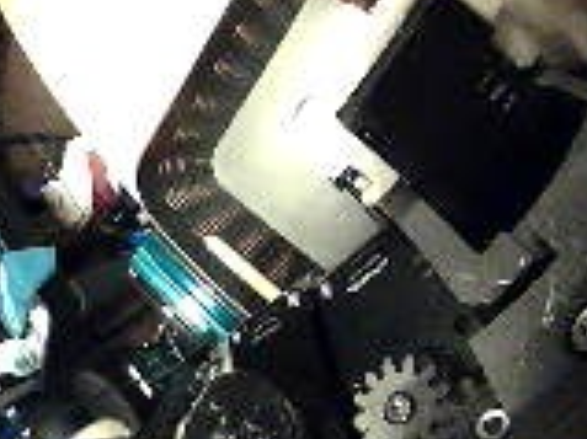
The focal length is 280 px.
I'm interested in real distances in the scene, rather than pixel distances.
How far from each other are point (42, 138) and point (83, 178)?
256 millimetres

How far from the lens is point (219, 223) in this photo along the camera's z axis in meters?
0.31

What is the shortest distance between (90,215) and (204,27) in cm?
102.5

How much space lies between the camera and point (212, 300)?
472 mm

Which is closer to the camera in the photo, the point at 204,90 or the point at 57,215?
the point at 204,90

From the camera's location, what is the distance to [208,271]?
10.07 inches

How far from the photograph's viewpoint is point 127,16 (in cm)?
32.3

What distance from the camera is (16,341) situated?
479 mm

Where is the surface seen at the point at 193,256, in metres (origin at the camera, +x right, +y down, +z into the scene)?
(-0.090, 0.038, 0.255)

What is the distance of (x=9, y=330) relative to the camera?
0.46m

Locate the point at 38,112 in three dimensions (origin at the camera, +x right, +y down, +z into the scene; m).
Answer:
(-1.962, -0.704, 1.450)

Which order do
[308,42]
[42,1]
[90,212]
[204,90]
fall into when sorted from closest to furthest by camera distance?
[204,90] < [308,42] < [42,1] < [90,212]

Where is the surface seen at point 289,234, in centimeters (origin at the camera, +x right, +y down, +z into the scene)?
(-0.4, 1.9, 36.6)

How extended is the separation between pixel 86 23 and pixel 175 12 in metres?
0.24

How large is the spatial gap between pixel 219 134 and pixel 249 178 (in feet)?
0.23

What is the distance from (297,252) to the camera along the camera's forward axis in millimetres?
362

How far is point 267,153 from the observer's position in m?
0.34

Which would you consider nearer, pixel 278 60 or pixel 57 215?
pixel 278 60

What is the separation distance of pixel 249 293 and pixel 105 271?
0.49 m

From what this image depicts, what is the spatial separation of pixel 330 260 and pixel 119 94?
1.368 feet

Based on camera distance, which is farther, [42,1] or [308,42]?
[42,1]

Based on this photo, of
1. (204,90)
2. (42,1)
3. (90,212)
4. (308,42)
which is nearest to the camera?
(204,90)

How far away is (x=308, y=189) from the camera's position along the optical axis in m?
0.34
